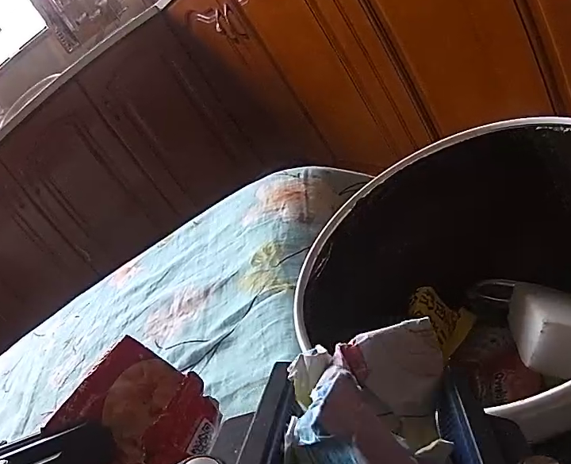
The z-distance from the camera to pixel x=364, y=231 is 300 mm.
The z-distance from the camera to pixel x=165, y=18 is 1511 mm.
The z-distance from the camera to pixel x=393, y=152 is 1039 mm.
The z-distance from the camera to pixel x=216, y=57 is 1427 mm.
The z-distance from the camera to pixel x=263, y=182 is 499 mm.
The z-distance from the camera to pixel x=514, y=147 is 278 mm.
